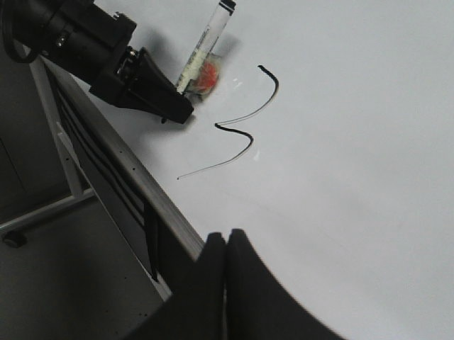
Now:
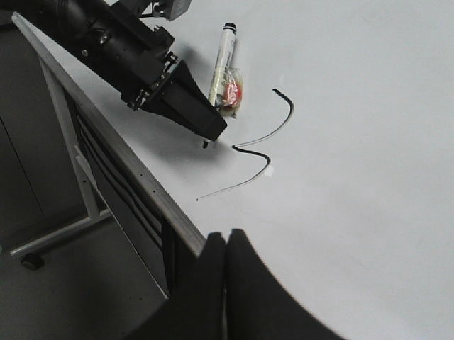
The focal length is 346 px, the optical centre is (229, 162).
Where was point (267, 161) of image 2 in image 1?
[250, 140]
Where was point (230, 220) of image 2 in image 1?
[212, 200]
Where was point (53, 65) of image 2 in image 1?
hidden
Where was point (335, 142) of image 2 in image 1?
[320, 122]
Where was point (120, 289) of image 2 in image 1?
[105, 267]
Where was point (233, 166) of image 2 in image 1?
[215, 144]
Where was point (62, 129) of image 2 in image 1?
[43, 104]
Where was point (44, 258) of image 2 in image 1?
[26, 236]
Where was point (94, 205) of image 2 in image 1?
[78, 183]
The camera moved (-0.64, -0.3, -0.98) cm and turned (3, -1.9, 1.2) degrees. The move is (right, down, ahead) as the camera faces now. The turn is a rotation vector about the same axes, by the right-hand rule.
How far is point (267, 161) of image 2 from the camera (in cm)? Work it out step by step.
Same point in image 1: (250, 140)
Lens distortion: small
Without the rotation = (250, 140) rotated by (-3, 1.9, -1.2) degrees = (261, 158)
Parallax in x = 261 - 267 = -6 px, too small to triangulate
Depth by eye ~ 33.3 cm
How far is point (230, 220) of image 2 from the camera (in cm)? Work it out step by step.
Same point in image 1: (212, 200)
Lens distortion: small
Without the rotation = (212, 200) rotated by (-3, 1.9, -1.2) degrees = (224, 219)
Parallax in x = 224 - 230 = -6 px, too small to triangulate
Depth by eye ~ 33.9 cm
